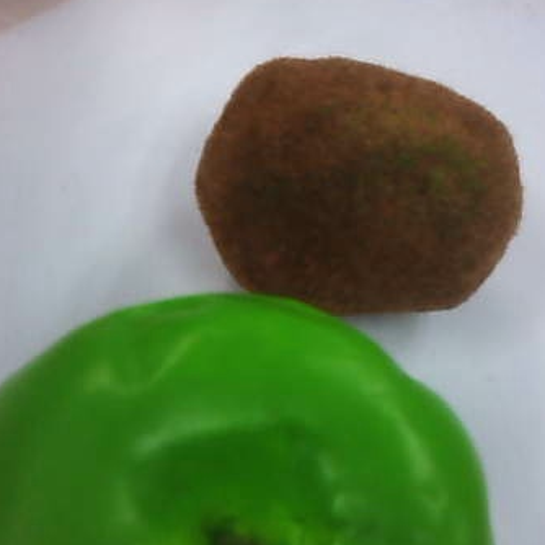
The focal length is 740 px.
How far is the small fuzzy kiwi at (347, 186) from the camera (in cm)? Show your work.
Physical span: about 6.6 cm
Endpoints: (205, 149), (514, 231)
Span in the image = sqrt((514 - 205)^2 + (231 - 149)^2) = 320 px
Distance from the camera = focal length * physical span / span in the image = 740 * 6.6 / 320 = 15.3 cm
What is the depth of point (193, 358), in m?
0.092
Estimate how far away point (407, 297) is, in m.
0.157
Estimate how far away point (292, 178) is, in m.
0.144
